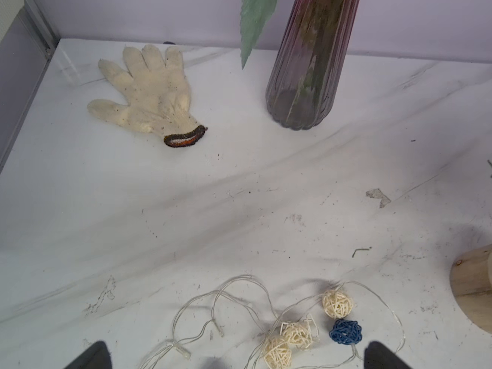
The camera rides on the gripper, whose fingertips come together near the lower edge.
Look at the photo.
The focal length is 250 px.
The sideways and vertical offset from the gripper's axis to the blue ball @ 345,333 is 0.11 m right and 0.14 m down.
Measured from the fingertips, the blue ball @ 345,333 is 0.22 m away.
